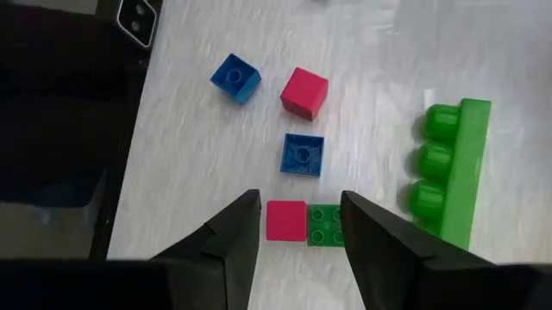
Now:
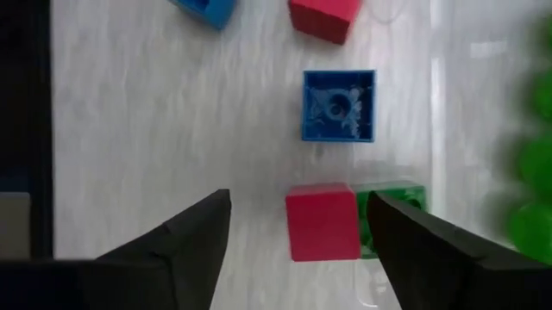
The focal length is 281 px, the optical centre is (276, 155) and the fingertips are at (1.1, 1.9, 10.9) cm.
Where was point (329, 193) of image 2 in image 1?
[291, 201]
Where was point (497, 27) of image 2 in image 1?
[397, 122]
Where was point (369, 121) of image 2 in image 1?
[319, 165]
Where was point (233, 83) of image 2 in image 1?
[246, 136]
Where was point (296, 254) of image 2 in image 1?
[269, 236]
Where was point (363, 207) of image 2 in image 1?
[311, 214]
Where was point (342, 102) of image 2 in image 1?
[305, 153]
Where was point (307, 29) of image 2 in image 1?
[291, 111]
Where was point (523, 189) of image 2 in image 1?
[412, 217]
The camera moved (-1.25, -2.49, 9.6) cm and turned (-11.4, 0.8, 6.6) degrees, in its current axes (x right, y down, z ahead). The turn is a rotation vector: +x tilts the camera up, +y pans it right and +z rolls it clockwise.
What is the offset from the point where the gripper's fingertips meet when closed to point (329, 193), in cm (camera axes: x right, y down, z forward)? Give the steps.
Same point in image 1: (291, 201)
Lens distortion: small
Without the rotation = (291, 201) rotated by (11.4, -0.8, -6.6) degrees = (289, 143)
Shift in y = 143 - 193 = -50 px
Pixels from centre = 143 - 155 = -12 px
Depth = (focal length * move down - pixels from centre * move ahead) / shift = (281 * (-2.49) - (-12) * 9.6) / (-50) = (-699.69 - (-115.2)) / (-50) = -584.49 / (-50) = 11.7 cm
Right of the camera = (x - centre x) * depth / focal length = (329 - 276) * 11.7 / 281 = 2.2 cm
Down from the camera = (y - centre y) * depth / focal length = (193 - 155) * 11.7 / 281 = 1.6 cm
From the fingertips = (right, down, depth) - fingertips = (2.2, 1.6, 11.7) - (1.1, 1.9, 10.9) = (1.1, -0.3, 0.8) cm
Between the fingers? maybe
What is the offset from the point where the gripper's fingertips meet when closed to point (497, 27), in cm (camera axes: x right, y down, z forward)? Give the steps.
Same point in image 1: (397, 122)
Lens distortion: small
Without the rotation = (397, 122) rotated by (11.4, -0.8, -6.6) degrees = (390, 49)
Shift in x = 390 - 497 = -107 px
Pixels from centre = 390 - 276 = 114 px
Depth = (focal length * move right - pixels from centre * move ahead) / shift = (281 * (-1.25) - 114 * 9.6) / (-107) = (-351.25 - 1094.4) / (-107) = -1445.65 / (-107) = 13.5 cm
Right of the camera: about 10.8 cm
Down from the camera: about -6.3 cm
From the fingertips = (right, down, depth) - fingertips = (10.8, -6.3, 13.5) - (1.1, 1.9, 10.9) = (9.7, -8.2, 2.6) cm
Between the fingers? no
